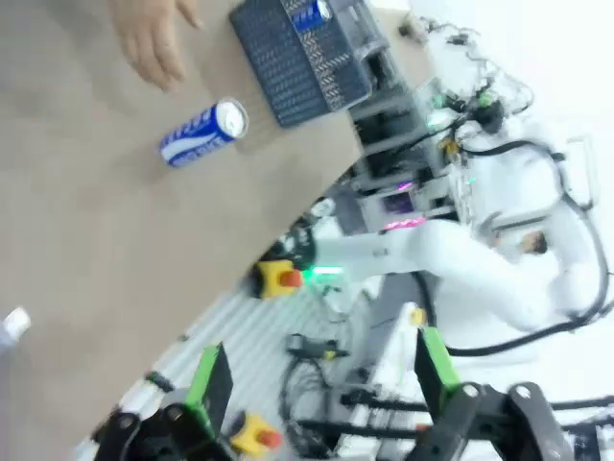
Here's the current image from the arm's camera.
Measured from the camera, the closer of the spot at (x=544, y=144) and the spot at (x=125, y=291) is the spot at (x=125, y=291).
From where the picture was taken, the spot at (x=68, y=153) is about 34.5 cm away.
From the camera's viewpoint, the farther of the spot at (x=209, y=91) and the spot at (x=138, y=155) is the spot at (x=209, y=91).
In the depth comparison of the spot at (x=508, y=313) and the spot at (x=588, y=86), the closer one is the spot at (x=508, y=313).
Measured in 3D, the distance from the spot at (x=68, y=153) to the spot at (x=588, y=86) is 422.0 cm.
